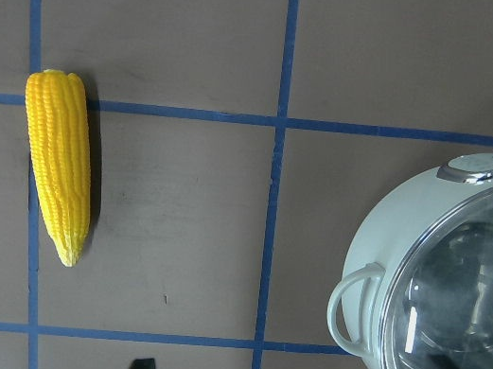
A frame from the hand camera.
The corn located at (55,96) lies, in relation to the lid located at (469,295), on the left side of it in the image.
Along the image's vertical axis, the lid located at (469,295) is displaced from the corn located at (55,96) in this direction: down.
